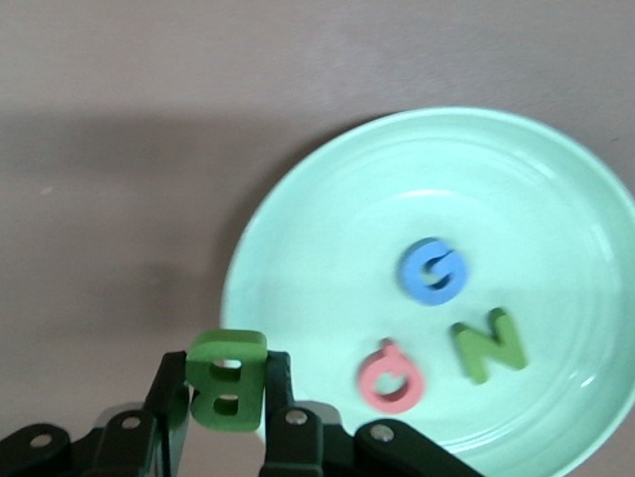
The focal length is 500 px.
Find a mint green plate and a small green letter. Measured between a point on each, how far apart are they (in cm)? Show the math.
Mint green plate: pixel (548, 231), depth ≈ 23.5 cm
Small green letter: pixel (224, 357), depth ≈ 14.8 cm
Difference across the image ≈ 15.1 cm
Depth difference = 23.5 - 14.8 = 8.7 cm
Distance = √(difference across the image² + depth difference²) = √(15.1² + 8.7²) = 17.4 cm
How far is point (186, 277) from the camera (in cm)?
25.0
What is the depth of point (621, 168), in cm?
23.5
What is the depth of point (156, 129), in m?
0.238
